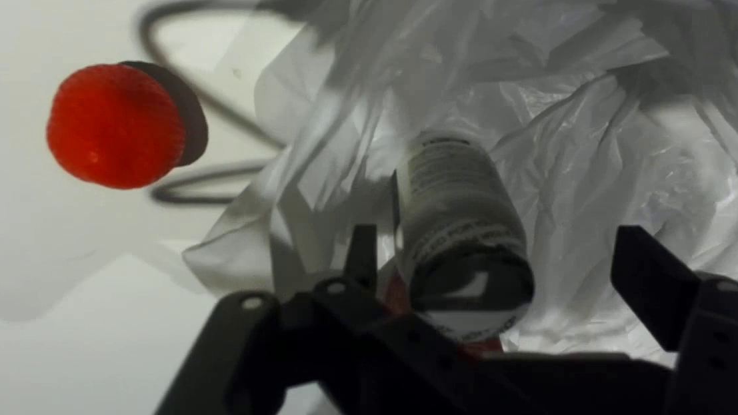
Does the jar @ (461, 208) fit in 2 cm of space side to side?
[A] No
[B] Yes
A
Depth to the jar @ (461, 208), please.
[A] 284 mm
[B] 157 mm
B
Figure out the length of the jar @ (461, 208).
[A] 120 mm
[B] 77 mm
B
